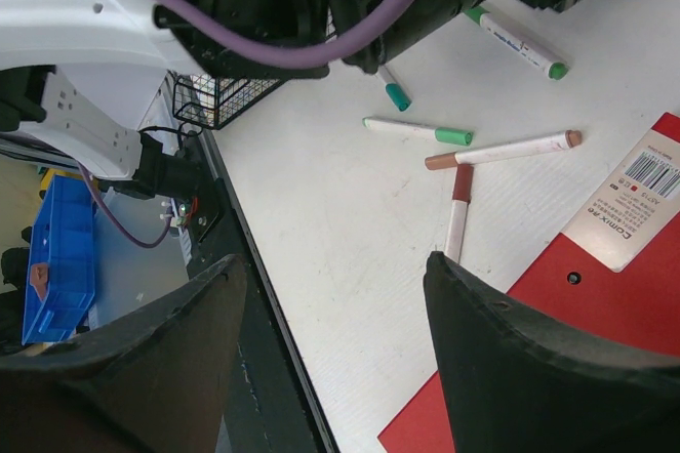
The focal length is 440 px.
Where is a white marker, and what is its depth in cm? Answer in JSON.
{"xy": [562, 140], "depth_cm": 30.8}
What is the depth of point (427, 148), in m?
0.400
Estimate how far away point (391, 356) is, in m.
0.384
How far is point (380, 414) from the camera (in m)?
0.380
